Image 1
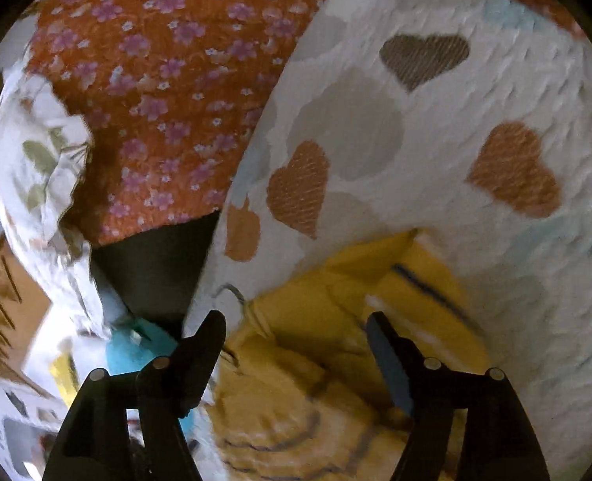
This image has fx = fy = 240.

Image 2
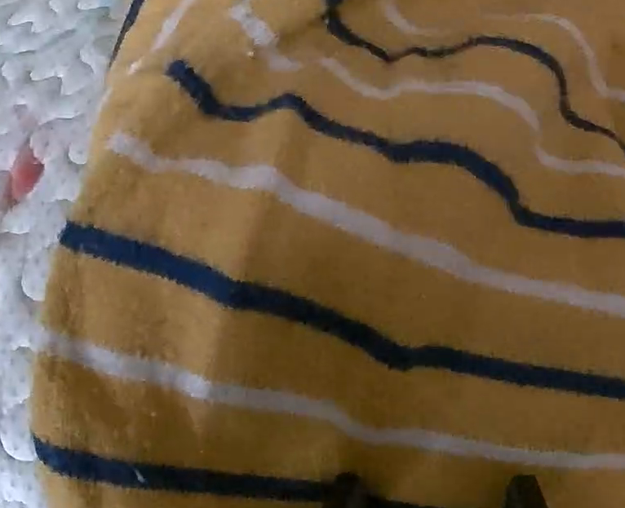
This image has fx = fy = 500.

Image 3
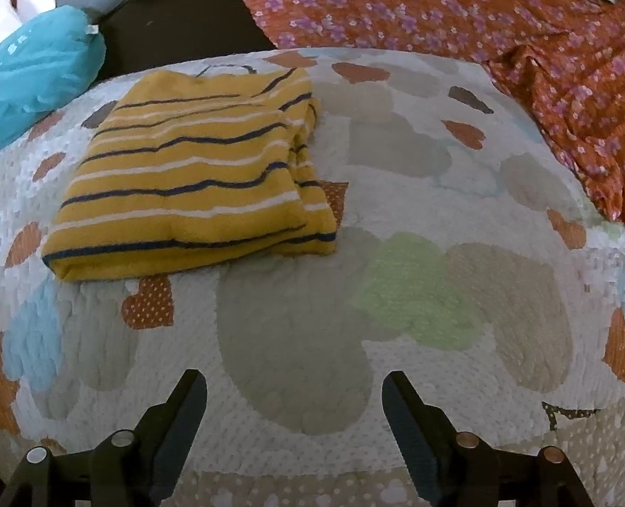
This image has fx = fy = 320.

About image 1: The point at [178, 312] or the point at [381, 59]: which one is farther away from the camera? the point at [178, 312]
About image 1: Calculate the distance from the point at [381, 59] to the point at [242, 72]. approx. 0.175 m
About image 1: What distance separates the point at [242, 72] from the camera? approx. 0.246 m
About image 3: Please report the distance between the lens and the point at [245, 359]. approx. 0.172 m
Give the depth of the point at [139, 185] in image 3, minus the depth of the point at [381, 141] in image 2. 0.056 m
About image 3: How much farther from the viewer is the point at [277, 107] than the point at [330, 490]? approx. 0.111 m
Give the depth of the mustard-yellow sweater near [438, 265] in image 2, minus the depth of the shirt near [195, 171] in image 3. -0.069 m
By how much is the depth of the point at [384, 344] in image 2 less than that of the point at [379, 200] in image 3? 0.143 m
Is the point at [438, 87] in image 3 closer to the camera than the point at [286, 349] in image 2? no
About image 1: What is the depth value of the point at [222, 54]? approx. 0.218 m
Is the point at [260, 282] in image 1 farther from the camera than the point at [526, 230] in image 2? yes
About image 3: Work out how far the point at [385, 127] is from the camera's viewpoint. approx. 0.335 m
